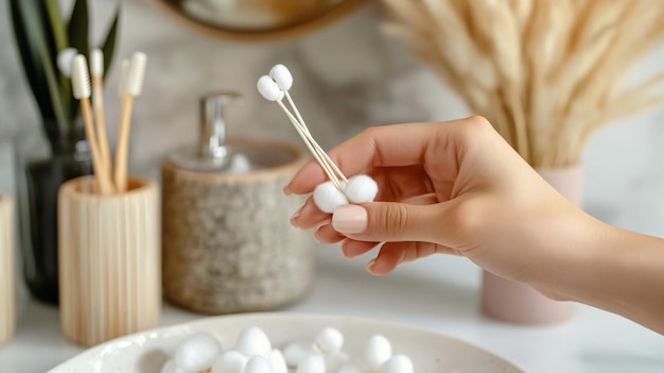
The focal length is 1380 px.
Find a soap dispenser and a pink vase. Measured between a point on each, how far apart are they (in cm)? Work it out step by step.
Soap dispenser: pixel (231, 220), depth ≈ 94.3 cm
Pink vase: pixel (520, 292), depth ≈ 95.8 cm
Offset across the image ≈ 20.6 cm
Depth offset = 95.8 - 94.3 = 1.5 cm
Total distance = √(offset across the image² + depth offset²) = √(20.6² + 1.5²) = 20.7 cm
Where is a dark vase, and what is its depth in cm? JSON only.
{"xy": [47, 208], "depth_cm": 97.3}
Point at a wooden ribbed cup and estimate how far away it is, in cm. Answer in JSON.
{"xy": [109, 259], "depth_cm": 90.3}
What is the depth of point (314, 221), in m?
0.801
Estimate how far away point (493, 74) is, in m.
0.924
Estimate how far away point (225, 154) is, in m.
0.975
